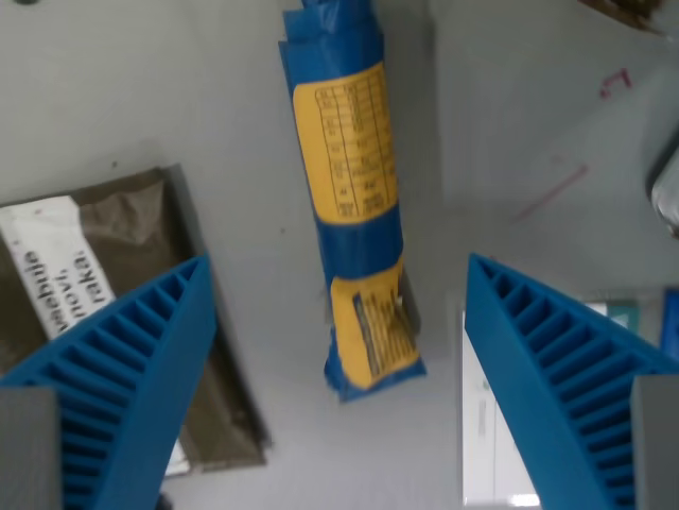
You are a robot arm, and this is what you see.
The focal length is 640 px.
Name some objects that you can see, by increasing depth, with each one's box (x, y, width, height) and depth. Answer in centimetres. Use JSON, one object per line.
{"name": "blue and yellow tube", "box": [279, 0, 146, 401], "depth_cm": 20.4}
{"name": "brown object", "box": [0, 170, 264, 300], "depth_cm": 25.8}
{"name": "white box", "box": [462, 328, 77, 178], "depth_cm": 30.5}

